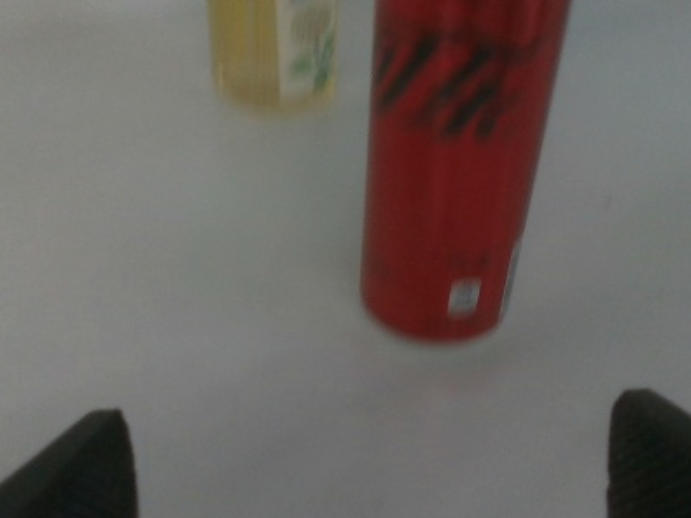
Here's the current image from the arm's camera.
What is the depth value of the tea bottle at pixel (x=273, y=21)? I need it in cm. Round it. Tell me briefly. The z-distance from the camera to the tea bottle at pixel (x=273, y=21) is 42 centimetres.
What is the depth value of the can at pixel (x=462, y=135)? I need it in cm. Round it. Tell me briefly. The z-distance from the camera to the can at pixel (x=462, y=135) is 22 centimetres.
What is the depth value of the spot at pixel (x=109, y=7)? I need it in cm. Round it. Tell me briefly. The z-distance from the camera to the spot at pixel (x=109, y=7) is 55 centimetres.
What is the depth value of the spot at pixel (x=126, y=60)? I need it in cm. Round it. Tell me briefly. The z-distance from the camera to the spot at pixel (x=126, y=60) is 51 centimetres.
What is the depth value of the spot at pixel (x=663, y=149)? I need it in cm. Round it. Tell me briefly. The z-distance from the camera to the spot at pixel (x=663, y=149) is 43 centimetres.
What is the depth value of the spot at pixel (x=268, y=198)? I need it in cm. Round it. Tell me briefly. The z-distance from the camera to the spot at pixel (x=268, y=198) is 37 centimetres.
